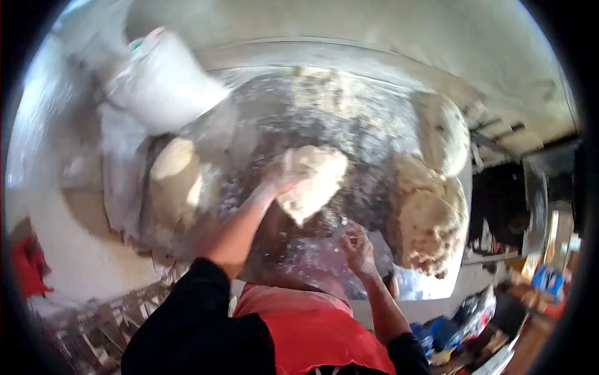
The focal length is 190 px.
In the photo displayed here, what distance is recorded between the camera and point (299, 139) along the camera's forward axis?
601 mm

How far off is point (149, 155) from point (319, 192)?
0.719 meters

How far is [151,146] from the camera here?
0.649 m

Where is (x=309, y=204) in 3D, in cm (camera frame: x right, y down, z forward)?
(3.7, 3.7, 49.8)

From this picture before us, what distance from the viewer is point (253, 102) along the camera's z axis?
61.9cm

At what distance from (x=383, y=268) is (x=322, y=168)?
37.1 centimetres

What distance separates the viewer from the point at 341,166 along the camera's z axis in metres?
0.503

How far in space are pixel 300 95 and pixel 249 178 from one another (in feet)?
1.076

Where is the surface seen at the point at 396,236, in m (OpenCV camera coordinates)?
(0.327, 0.146, 0.540)

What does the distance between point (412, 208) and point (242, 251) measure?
0.461 m

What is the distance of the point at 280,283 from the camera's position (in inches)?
21.76

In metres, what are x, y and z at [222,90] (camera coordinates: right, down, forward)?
(-0.275, -0.381, 0.620)

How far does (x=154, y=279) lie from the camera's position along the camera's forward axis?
0.789m

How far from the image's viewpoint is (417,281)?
51.6cm

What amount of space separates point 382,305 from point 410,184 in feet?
1.166

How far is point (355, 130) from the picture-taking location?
0.580 m

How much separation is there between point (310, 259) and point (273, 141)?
0.404 metres

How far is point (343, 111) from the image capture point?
23.06 inches
